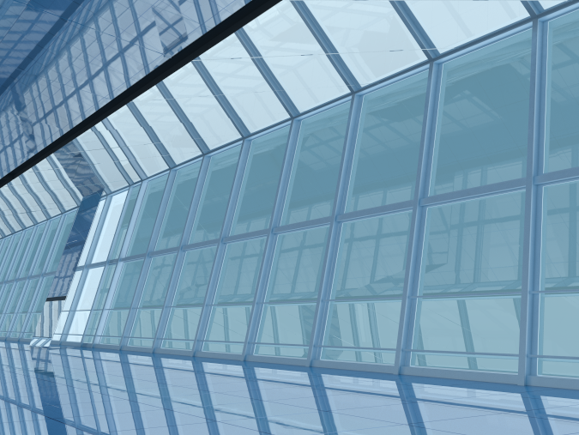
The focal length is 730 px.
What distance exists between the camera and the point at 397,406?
273 inches

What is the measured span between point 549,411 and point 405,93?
150 ft

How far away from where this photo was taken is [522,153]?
5355cm

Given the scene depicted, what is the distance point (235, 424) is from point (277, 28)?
3.92 m

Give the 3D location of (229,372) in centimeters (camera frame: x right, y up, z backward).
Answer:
(-86, -208, -1093)

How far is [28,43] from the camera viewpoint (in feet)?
27.2

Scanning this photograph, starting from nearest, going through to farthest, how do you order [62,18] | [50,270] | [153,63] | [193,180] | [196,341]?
[62,18], [153,63], [196,341], [193,180], [50,270]

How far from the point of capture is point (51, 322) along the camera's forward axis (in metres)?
20.8

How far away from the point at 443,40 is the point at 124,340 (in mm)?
11815

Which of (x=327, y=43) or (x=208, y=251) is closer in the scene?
(x=327, y=43)

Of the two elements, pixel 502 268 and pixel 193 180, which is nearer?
pixel 193 180

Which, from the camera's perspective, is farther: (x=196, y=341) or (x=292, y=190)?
(x=292, y=190)

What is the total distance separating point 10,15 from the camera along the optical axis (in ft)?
24.9

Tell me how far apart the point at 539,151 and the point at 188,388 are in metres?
5.07

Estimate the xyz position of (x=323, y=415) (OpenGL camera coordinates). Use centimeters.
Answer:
(25, -151, -636)

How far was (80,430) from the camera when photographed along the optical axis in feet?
18.7

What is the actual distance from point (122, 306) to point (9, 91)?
97.2 ft

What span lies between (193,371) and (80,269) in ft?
34.0

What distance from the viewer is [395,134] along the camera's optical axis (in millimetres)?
49184

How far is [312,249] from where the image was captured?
4273cm

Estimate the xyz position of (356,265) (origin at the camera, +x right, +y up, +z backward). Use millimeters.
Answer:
(3827, -2578, -44668)

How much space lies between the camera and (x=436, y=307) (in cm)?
4786

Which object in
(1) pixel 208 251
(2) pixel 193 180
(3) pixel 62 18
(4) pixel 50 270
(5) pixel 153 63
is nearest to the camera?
(3) pixel 62 18
